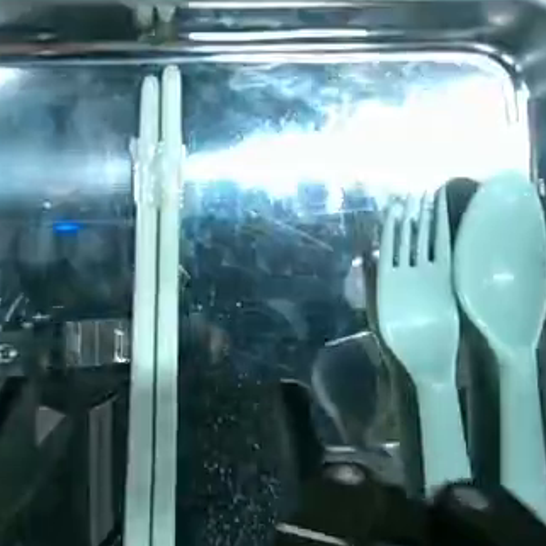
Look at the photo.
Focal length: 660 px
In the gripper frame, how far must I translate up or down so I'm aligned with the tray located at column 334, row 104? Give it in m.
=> 0.072 m up.
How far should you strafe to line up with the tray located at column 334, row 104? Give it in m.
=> 0.050 m right.
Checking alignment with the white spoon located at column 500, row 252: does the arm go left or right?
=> Right.
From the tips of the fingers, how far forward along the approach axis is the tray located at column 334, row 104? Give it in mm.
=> 54 mm.
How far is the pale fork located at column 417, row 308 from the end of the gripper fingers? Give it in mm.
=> 90 mm.
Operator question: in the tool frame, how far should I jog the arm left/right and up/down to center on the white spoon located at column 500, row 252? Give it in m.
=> 0.102 m right, 0.027 m up.
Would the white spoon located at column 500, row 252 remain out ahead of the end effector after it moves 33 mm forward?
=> Yes.
